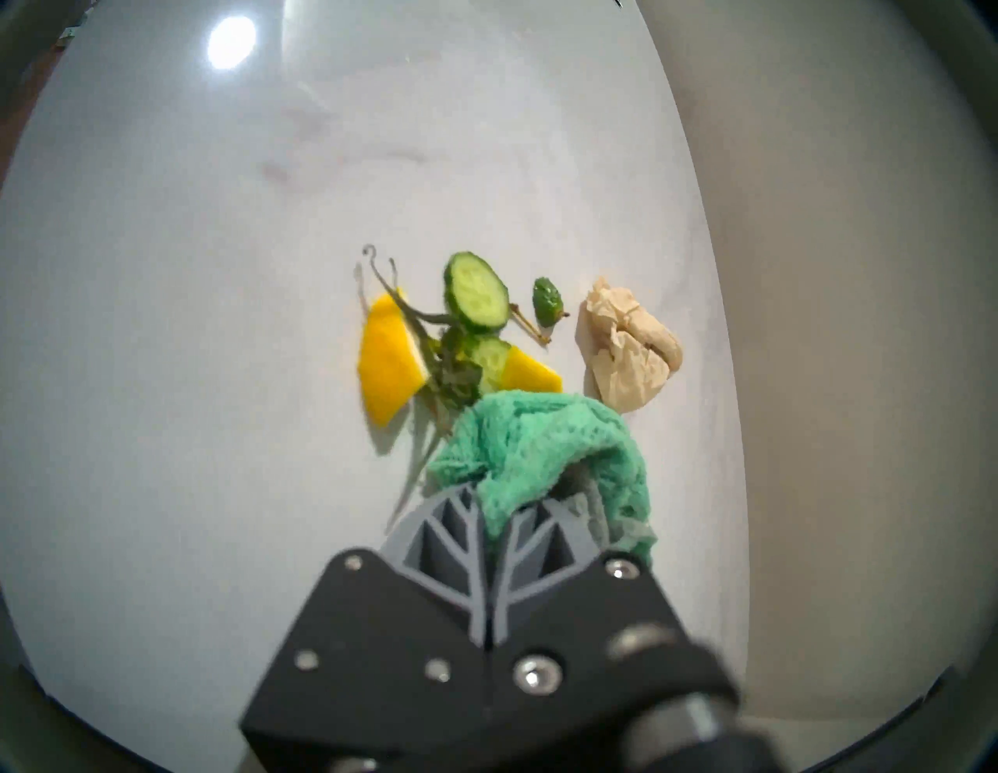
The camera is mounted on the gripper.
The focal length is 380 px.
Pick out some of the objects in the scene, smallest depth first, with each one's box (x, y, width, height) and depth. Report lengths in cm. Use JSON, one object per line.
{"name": "yellow lemon peel", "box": [358, 294, 72, 134], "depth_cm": 9.2}
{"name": "cucumber slice", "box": [467, 336, 44, 60], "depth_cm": 12.1}
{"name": "yellow lemon peel", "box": [499, 346, 64, 47], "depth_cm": 12.7}
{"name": "cucumber slice", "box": [444, 252, 66, 81], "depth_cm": 12.8}
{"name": "small green leaf", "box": [533, 277, 35, 50], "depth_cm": 16.1}
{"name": "crumpled beige paper", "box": [586, 277, 97, 136], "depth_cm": 17.8}

